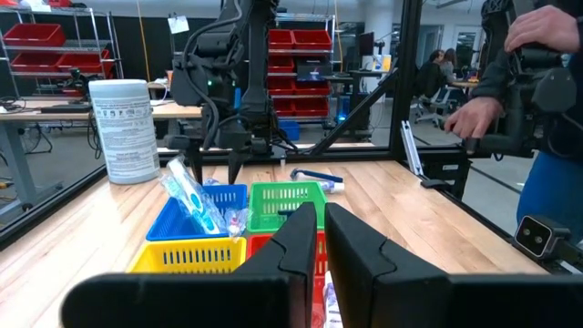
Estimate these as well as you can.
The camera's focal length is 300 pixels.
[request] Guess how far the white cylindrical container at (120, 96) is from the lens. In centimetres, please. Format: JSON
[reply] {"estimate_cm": 57.4}
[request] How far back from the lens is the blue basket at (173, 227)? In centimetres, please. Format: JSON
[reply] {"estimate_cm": 38.9}
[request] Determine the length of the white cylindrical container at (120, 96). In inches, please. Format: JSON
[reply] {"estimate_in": 8.4}
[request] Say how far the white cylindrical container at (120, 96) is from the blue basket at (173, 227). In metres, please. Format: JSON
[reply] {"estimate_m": 0.339}
